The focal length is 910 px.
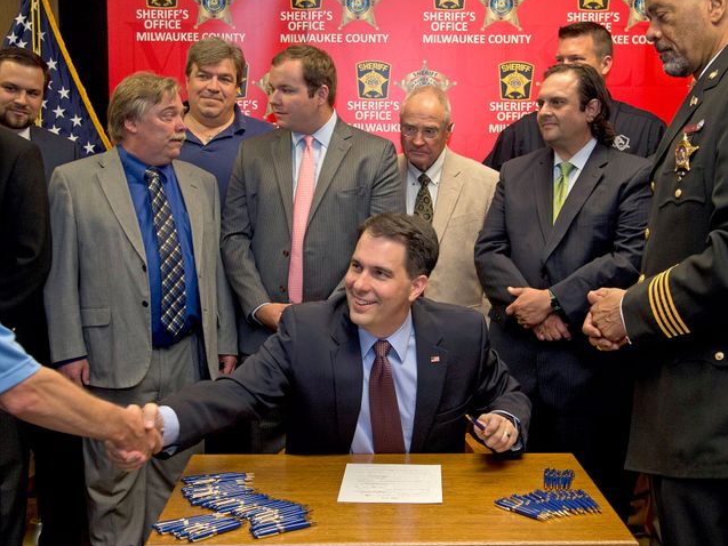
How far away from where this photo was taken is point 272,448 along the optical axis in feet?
12.1

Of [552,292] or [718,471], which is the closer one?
[718,471]

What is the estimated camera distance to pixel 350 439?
2.52 metres

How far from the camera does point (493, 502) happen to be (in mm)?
2088

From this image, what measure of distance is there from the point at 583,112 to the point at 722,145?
4.39ft

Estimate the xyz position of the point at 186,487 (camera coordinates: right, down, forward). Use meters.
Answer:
(-0.42, 0.51, 2.18)

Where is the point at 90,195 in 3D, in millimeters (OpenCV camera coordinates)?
(-1016, -287, 3410)

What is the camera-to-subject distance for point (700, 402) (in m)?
2.27

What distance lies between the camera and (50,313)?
335cm

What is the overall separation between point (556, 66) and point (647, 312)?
1.64 m

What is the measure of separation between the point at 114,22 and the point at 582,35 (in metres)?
2.49

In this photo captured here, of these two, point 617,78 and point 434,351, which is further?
point 617,78

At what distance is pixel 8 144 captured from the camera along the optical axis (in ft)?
10.9

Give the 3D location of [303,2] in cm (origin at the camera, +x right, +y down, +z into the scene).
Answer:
(-33, -146, 494)

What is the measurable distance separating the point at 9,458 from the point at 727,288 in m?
2.50

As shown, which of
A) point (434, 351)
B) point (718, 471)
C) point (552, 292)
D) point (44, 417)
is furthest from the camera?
point (552, 292)

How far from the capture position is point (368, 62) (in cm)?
498

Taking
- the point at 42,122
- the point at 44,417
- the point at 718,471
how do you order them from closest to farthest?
the point at 44,417
the point at 718,471
the point at 42,122

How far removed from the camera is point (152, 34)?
16.3 feet

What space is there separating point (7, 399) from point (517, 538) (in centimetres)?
106

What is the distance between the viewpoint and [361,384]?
253 centimetres

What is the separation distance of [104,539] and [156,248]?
1.09 meters
